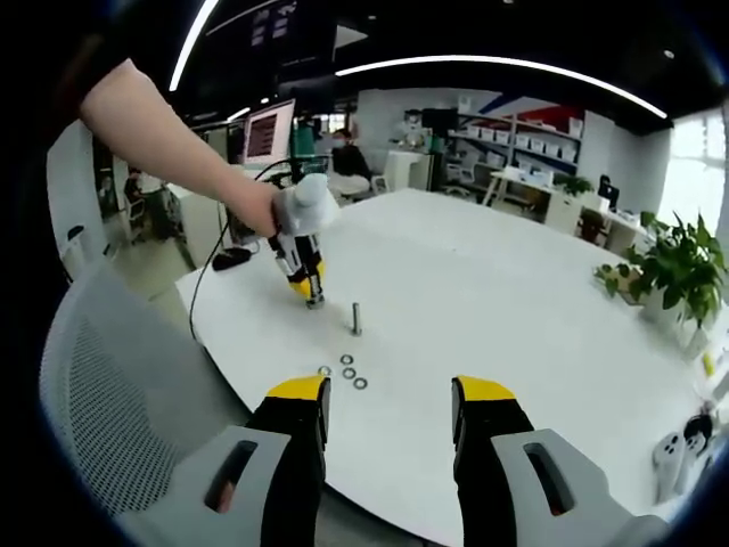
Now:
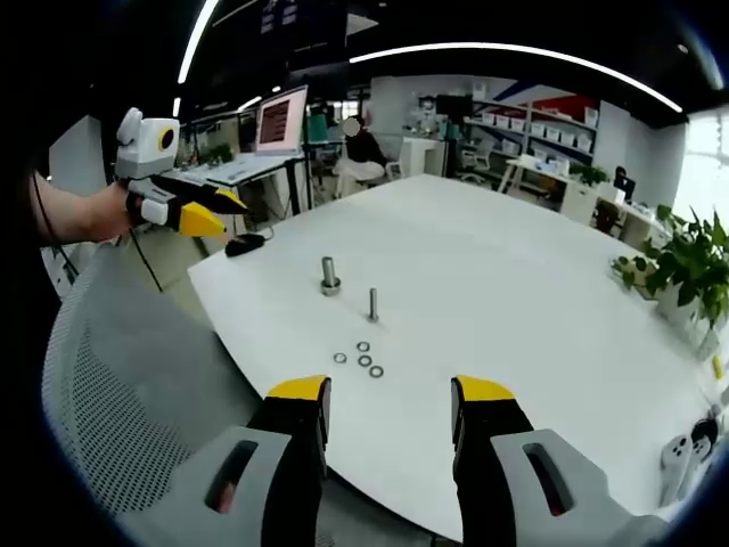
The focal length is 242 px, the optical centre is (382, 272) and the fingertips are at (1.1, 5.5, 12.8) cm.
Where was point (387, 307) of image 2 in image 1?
[372, 320]
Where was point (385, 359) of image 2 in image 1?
[370, 372]
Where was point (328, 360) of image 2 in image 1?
[314, 373]
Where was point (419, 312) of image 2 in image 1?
[403, 325]
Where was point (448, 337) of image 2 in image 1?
[432, 349]
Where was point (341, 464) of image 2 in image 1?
[331, 474]
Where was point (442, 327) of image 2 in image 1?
[426, 339]
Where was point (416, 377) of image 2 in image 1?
[401, 388]
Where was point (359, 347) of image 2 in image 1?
[343, 360]
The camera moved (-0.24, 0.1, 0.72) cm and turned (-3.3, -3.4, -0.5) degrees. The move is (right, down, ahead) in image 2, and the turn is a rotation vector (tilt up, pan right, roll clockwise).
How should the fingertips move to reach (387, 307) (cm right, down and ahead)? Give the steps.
Same point in image 1: (372, 320)
Lens distortion: small
With the camera's turn undone = (372, 320) rotated by (3.3, 3.4, 0.5) degrees = (386, 306)
Disparity in x = 386 - 387 = -1 px, too small to triangulate
Depth ≈ 38.8 cm
Right of the camera = (x - centre x) * depth / focal length = (387 - 382) * 38.8 / 242 = 0.8 cm
Down from the camera = (y - centre y) * depth / focal length = (307 - 272) * 38.8 / 242 = 5.6 cm
Offset = (right, down, depth) - fingertips = (0.8, 5.6, 38.8) - (1.1, 5.5, 12.8) = (-0.3, 0.1, 26.0) cm
Would closing now pinch that exact spot? no
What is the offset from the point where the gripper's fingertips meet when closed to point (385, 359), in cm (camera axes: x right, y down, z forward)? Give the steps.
Same point in image 1: (370, 372)
Lens distortion: small
With the camera's turn undone = (370, 372) rotated by (3.3, 3.4, 0.5) degrees = (384, 356)
Disparity in y = 356 - 359 = -3 px, too small to triangulate
Depth ≈ 30.5 cm
Right of the camera ≈ 0.4 cm
Down from the camera ≈ 11.6 cm
Offset = (right, down, depth) - fingertips = (0.4, 11.6, 30.5) - (1.1, 5.5, 12.8) = (-0.7, 6.1, 17.7) cm
Would closing now pinch that exact spot? no
